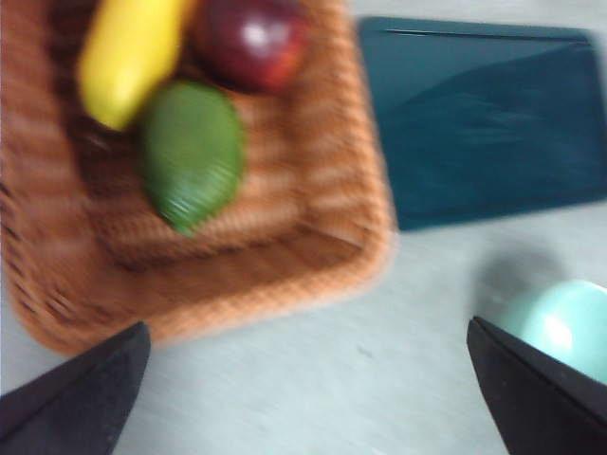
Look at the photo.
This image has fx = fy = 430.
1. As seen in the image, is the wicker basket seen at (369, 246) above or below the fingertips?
Above
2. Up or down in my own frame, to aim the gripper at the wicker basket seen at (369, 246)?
down
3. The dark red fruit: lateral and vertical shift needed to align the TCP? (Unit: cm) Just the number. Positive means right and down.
(-3.3, -8.6)
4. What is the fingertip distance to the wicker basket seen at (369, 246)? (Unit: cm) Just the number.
13.9
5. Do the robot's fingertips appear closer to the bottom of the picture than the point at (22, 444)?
No
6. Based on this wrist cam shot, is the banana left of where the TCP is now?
Yes
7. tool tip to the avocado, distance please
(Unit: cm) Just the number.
14.2
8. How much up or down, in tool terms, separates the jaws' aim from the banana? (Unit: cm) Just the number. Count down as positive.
-7.6
